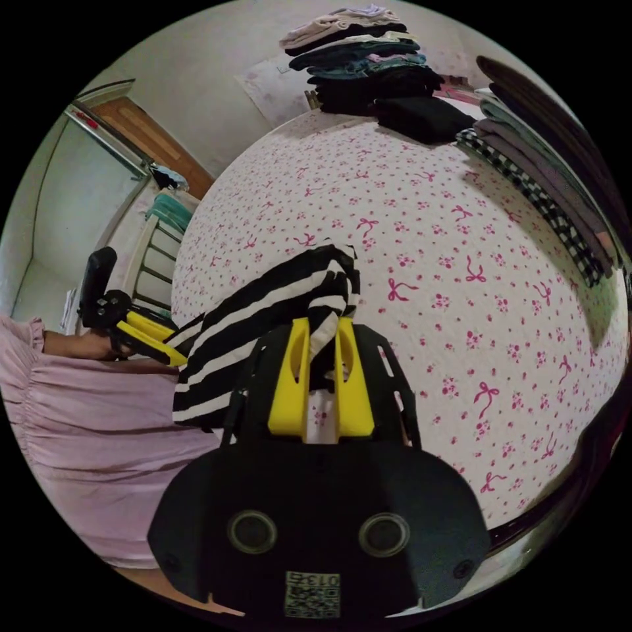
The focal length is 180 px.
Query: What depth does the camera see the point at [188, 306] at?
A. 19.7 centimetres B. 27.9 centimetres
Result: B.
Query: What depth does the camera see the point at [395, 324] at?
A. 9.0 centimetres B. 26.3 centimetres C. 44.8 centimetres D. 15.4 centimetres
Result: D.
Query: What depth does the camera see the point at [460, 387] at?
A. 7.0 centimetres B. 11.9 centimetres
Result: B.
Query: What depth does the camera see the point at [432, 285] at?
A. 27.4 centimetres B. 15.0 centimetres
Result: B.
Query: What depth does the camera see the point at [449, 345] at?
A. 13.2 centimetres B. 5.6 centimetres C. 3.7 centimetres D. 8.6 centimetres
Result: A.
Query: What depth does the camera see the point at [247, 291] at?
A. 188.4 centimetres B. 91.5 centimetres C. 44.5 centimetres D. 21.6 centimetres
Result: D.
